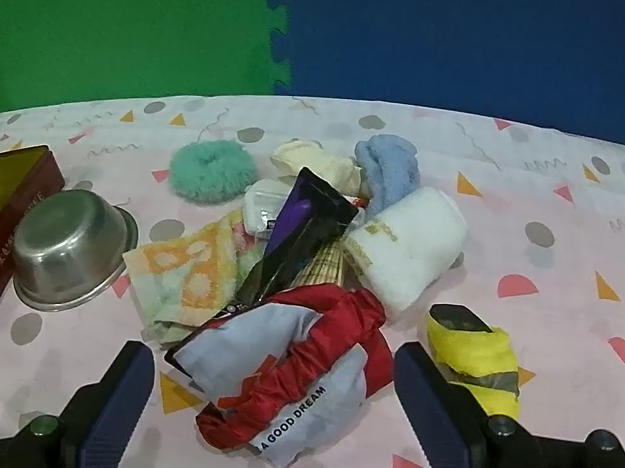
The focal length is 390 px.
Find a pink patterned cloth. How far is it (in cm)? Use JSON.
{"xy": [581, 256], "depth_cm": 27.0}
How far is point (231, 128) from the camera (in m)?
0.444
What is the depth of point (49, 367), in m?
0.240
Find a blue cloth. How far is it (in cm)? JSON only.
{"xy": [386, 159], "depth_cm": 29.4}
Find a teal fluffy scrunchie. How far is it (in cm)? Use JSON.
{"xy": [213, 170], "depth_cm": 34.8}
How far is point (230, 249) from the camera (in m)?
0.264
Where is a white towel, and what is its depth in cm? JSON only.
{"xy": [411, 242], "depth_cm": 23.9}
